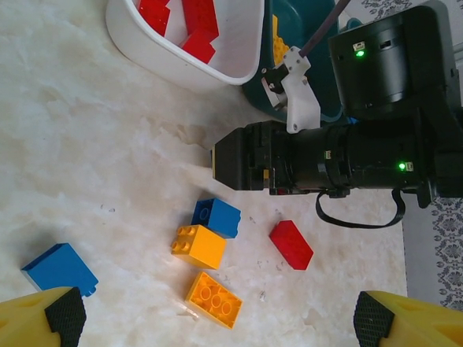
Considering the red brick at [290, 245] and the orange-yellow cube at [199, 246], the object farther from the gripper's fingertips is the red brick.
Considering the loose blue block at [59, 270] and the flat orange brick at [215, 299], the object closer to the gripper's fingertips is the loose blue block.
